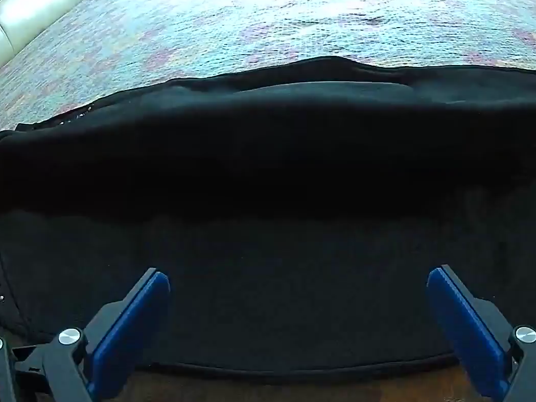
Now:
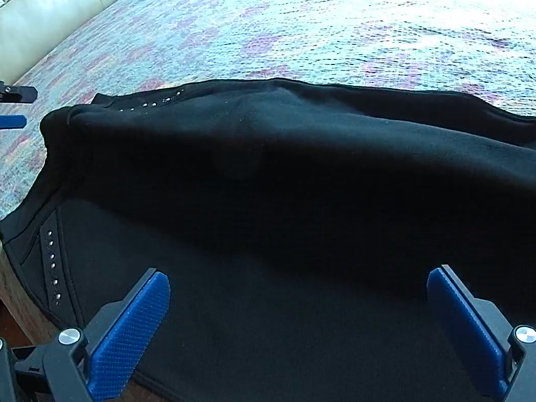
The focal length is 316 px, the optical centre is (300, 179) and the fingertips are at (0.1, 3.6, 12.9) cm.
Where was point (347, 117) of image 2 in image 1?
[232, 95]
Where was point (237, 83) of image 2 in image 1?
[139, 90]
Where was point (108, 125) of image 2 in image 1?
[32, 140]
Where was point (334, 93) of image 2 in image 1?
[221, 80]
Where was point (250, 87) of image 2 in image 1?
[149, 90]
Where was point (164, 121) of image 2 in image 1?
[79, 125]
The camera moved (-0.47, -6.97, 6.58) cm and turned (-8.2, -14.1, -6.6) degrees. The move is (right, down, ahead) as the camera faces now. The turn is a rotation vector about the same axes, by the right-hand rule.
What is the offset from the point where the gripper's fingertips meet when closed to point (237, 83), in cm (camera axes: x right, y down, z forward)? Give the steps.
In image 1: (139, 90)
Lens distortion: too large to triangulate
Depth by eye: about 34.2 cm
Right of the camera: about -7.1 cm
Down from the camera: about -10.9 cm
Offset = (right, down, depth) - fingertips = (-7.1, -10.9, 34.2) - (0.1, 3.6, 12.9) = (-7.2, -14.5, 21.3) cm
Between the fingers? no
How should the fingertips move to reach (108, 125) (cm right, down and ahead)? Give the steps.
In image 1: (32, 140)
Lens distortion: too large to triangulate
Depth by eye: about 27.8 cm
Right of the camera: about -19.7 cm
Down from the camera: about -5.6 cm
Offset = (right, down, depth) - fingertips = (-19.7, -5.6, 27.8) - (0.1, 3.6, 12.9) = (-19.8, -9.2, 14.9) cm
Between the fingers? no
